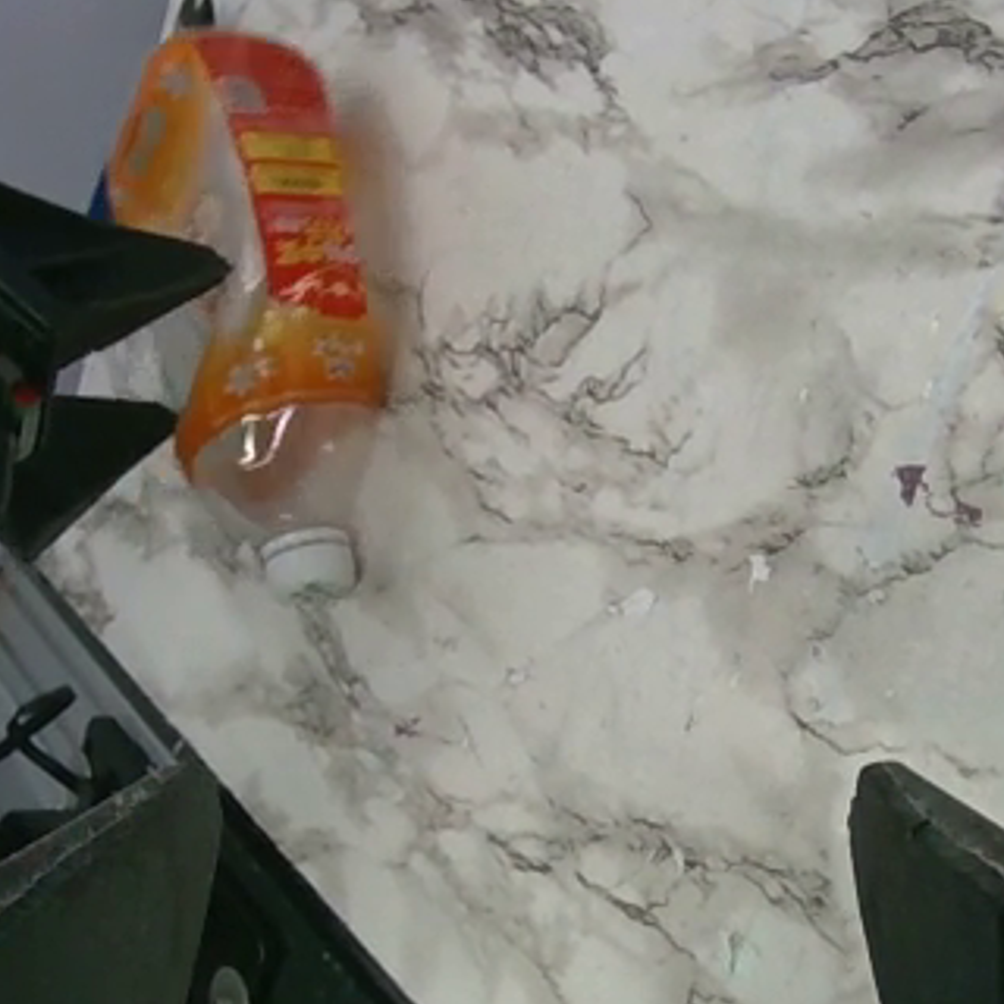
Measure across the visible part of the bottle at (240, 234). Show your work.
Actual size ≈ 19.9 cm
Endpoints: (190, 34), (330, 594)
Apparent size = √((330 − 190)² + (594 − 34)²) = 577 px
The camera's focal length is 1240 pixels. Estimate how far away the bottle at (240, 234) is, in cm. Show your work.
Depth = focal length × actual size ÷ apparent size = 1240 × 19.9 ÷ 577 = 42.8 cm
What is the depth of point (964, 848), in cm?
11.0
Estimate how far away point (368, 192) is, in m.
0.458
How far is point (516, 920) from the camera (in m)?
0.362
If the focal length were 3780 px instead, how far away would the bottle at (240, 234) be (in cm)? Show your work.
Depth = focal length × actual size ÷ apparent size = 3780 × 19.9 ÷ 577 = 130.4 cm
